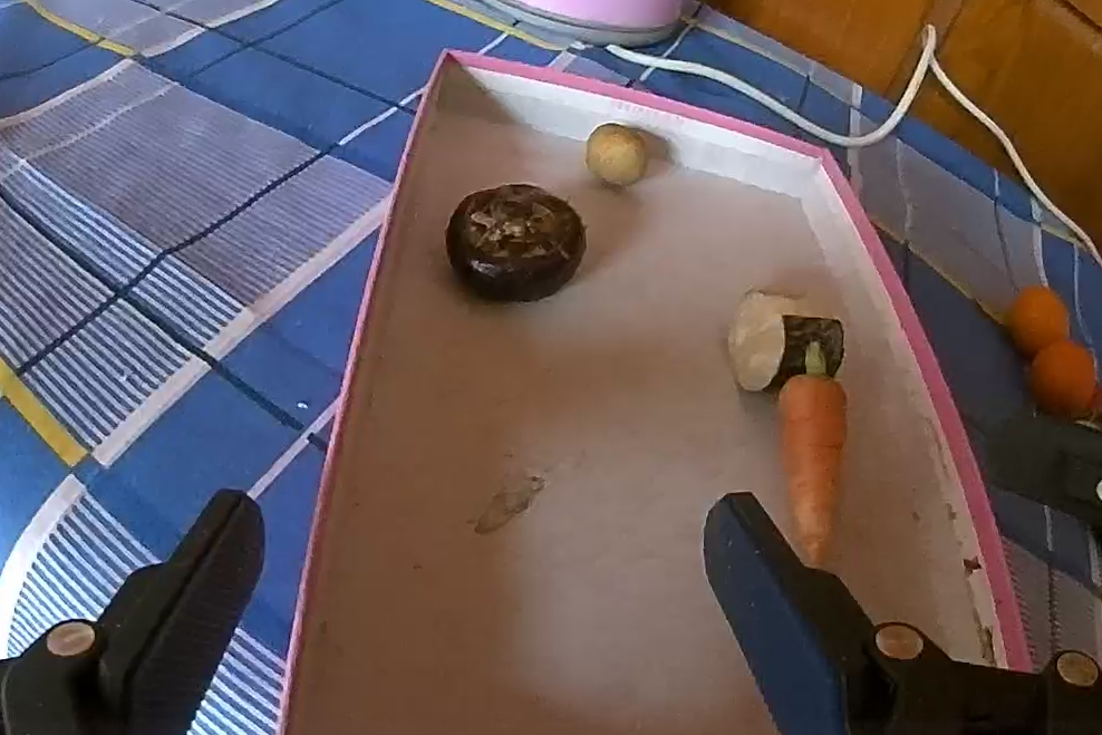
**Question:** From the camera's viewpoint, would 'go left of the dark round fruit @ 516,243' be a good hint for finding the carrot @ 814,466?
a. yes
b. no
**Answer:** b

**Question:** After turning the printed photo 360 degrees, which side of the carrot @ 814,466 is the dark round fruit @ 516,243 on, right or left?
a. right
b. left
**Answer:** b

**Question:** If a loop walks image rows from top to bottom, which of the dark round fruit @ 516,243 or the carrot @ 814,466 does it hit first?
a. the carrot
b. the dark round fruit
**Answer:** b

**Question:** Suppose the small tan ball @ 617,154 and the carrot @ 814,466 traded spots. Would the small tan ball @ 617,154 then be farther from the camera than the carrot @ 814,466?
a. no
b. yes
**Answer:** a

